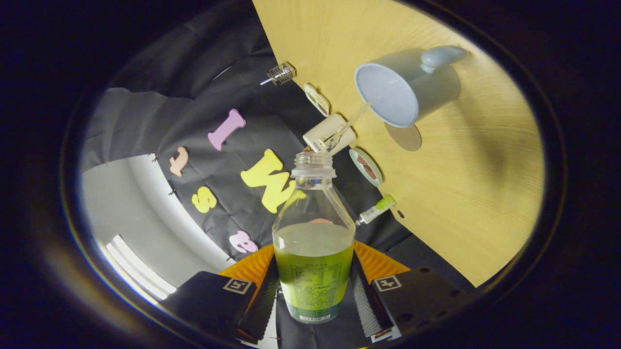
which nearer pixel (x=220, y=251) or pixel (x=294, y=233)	pixel (x=294, y=233)
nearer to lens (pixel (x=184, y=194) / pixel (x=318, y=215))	pixel (x=318, y=215)
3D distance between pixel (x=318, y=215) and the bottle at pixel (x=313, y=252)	2.9 cm
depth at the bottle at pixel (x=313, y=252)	9.1 cm
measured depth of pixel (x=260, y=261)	9.8 cm
